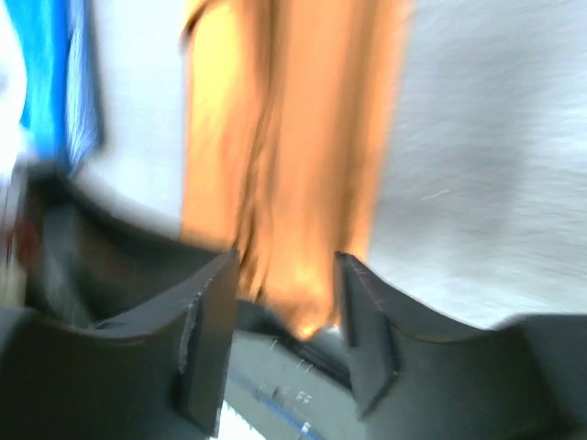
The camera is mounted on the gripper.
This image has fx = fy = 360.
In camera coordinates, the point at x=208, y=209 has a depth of 12 inches.
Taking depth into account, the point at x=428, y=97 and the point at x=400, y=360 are 6 inches apart.
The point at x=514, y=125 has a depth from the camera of 6 inches.
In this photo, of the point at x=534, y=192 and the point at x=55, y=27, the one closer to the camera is the point at x=534, y=192.
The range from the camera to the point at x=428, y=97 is 7 inches.
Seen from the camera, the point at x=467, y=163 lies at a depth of 7 inches.
